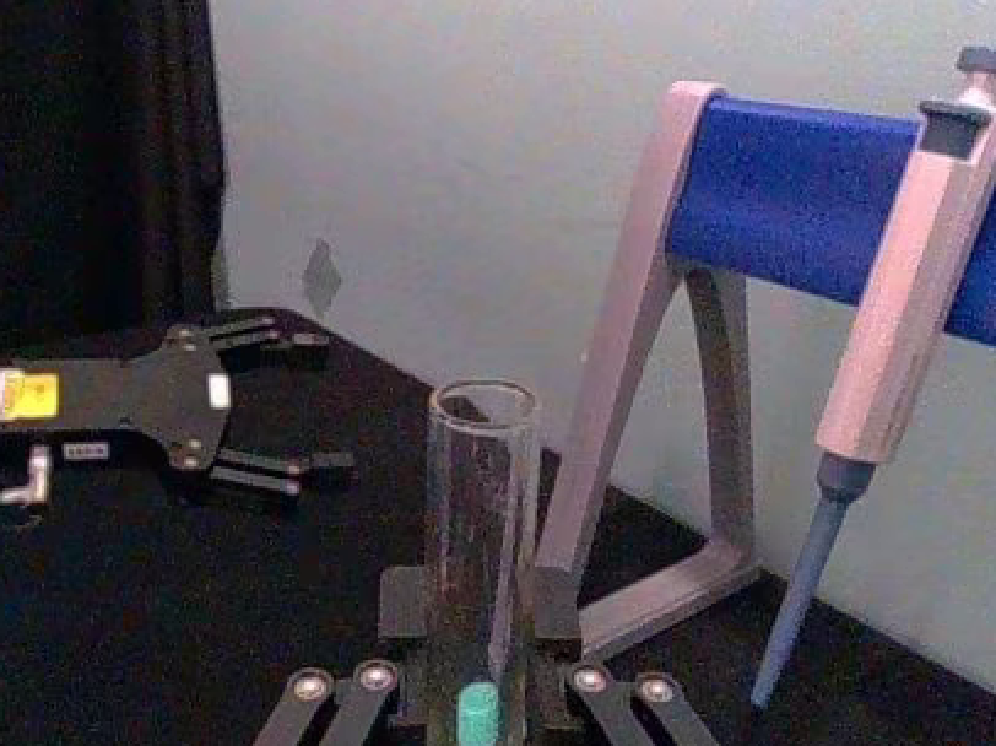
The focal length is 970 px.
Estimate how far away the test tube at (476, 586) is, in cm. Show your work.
Actual span ≈ 1.5 cm
Edges: (428, 585), (531, 588)
Span in the image = √((531 - 428)² + (588 - 585)²) = 103 px
Depth = focal length · actual span / span in the image = 970 · 1.5 / 103 = 14.1 cm
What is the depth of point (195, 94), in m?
1.02
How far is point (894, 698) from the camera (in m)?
0.45
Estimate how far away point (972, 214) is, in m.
0.30
